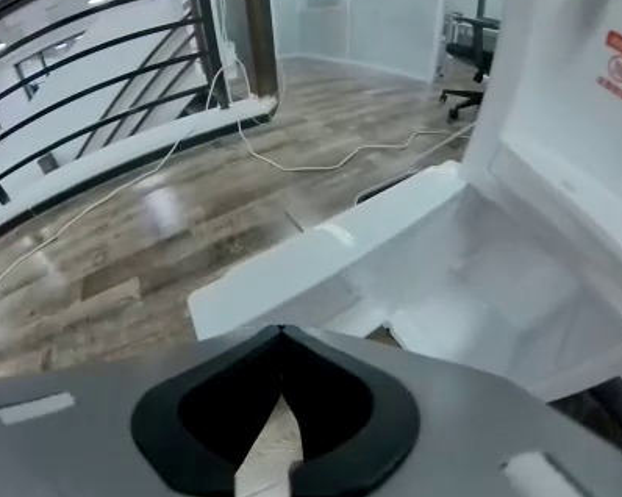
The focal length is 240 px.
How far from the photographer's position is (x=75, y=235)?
66.8 cm

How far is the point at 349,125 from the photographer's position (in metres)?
1.17

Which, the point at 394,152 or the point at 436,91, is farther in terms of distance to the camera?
the point at 436,91

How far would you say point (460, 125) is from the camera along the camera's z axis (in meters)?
1.23

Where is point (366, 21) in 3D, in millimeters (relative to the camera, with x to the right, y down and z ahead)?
(752, -2621, 1982)

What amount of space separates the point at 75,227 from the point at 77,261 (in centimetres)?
22.8

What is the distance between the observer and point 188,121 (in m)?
1.10

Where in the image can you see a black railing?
[19,116]

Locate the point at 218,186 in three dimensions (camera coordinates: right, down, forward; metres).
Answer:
(-0.361, -0.234, 0.841)

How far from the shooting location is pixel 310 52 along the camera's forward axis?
287.6 centimetres

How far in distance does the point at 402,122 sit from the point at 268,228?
108.2 centimetres

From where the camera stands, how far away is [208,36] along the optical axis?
81.8 cm

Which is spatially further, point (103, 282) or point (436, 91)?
point (436, 91)

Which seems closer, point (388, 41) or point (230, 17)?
point (230, 17)

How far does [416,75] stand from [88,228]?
3.04 meters

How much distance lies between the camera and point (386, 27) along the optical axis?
1880 millimetres

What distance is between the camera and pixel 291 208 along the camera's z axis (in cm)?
76.4

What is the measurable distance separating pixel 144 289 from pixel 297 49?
417.6 cm
